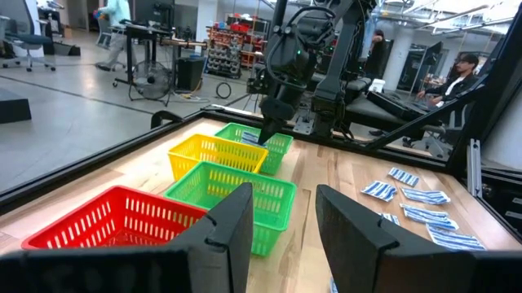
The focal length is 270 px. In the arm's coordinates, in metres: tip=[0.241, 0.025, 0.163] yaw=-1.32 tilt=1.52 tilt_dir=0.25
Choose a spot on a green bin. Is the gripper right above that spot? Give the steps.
Green bin: pixel (213, 179)
Where the gripper would land: below the picture
Error right in the picture ≈ -0.070 m
Error up in the picture ≈ 0.282 m
Picture right, in the arm's axes = (cos(yaw), sin(yaw)) = (cos(-1.32), sin(-1.32)) = (0.248, -0.969)
Picture up, in the arm's axes = (-sin(yaw), cos(yaw)) = (0.969, 0.248)
Move = error right × picture right + error up × picture up = -0.070 × (0.248, -0.969) + 0.282 × (0.969, 0.248) = (0.256, 0.138) m
Goal = tip + move = (0.241, 0.025) + (0.256, 0.138) = (0.497, 0.163) m
Distance to move = √(0.256² + 0.138²) = 0.291 m
Lined up (within 0.02 m)? 0.291 ≥ 0.02, so no
